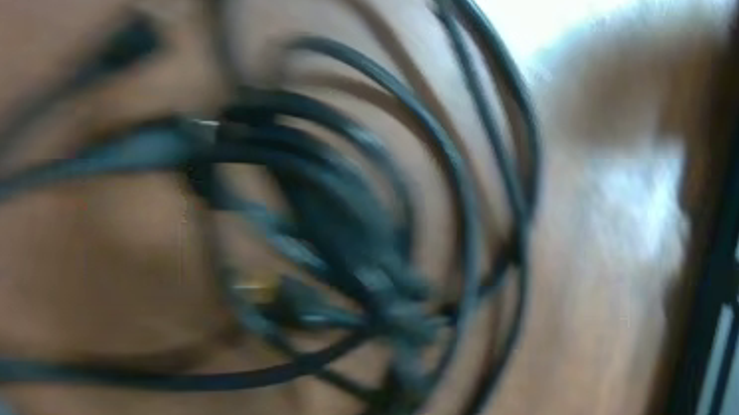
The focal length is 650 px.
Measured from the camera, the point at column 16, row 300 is 0.210 m away.
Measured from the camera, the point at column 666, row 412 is 0.268 m away.
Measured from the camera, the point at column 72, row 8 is 0.220 m away.
